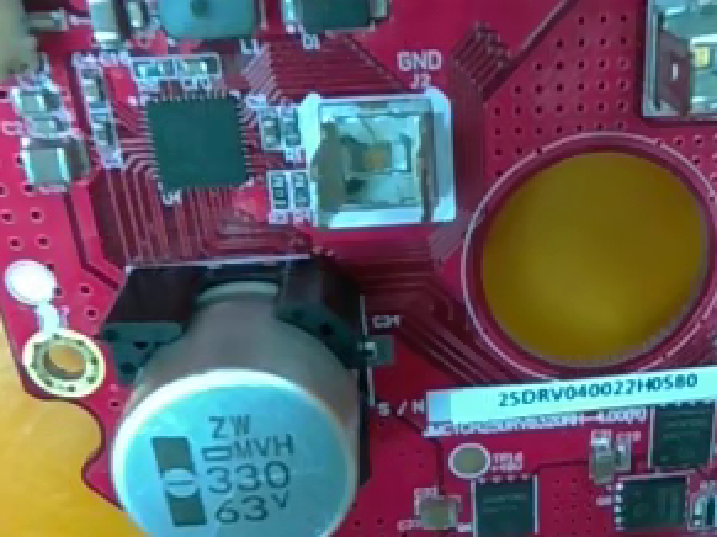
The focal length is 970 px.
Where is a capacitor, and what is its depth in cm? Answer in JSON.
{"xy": [245, 437], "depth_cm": 6.1}
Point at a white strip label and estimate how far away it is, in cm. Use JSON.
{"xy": [553, 397], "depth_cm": 8.2}
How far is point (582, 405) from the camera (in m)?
0.082
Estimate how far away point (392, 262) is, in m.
0.074
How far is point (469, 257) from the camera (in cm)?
7.4
